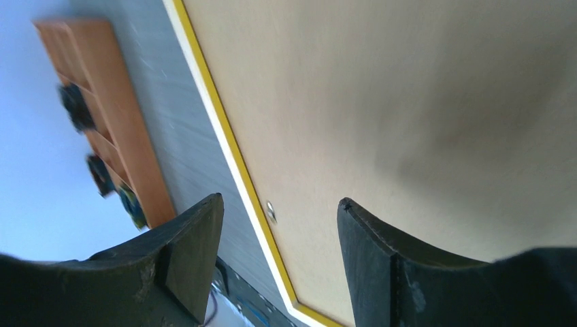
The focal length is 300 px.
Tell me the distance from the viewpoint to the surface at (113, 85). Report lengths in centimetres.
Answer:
40.9 cm
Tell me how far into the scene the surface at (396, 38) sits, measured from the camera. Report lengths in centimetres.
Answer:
13.5 cm
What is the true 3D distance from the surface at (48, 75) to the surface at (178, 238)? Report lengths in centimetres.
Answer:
64.7 cm
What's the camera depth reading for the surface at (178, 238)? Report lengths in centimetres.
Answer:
8.9 cm
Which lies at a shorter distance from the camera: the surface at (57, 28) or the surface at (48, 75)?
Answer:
the surface at (57, 28)
